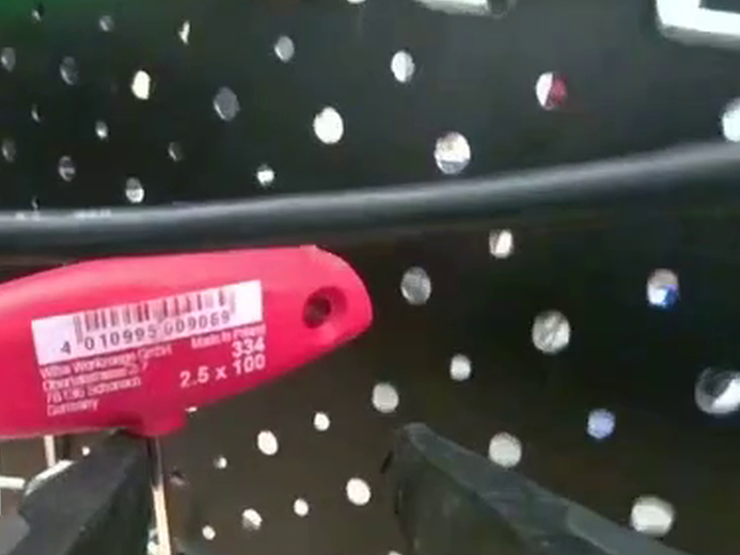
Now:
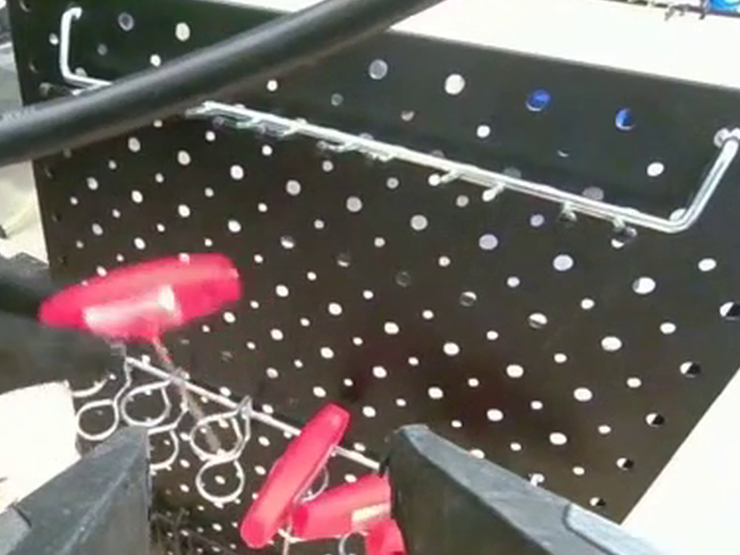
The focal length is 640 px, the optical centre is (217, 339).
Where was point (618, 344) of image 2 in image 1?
out of view
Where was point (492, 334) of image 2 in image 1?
out of view
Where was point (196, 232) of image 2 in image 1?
hidden
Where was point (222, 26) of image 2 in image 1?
out of view
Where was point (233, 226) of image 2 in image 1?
hidden
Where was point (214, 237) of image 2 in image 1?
hidden
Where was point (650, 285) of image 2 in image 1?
out of view
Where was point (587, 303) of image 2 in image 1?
out of view
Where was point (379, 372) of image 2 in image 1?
out of view
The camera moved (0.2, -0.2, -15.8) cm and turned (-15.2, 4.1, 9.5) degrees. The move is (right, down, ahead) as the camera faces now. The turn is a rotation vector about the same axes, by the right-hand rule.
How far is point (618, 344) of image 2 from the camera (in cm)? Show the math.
In image 1: out of view, so can't triangulate
Depth: about 22.5 cm
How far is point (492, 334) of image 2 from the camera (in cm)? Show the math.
In image 1: out of view, so can't triangulate
Depth: about 24.9 cm
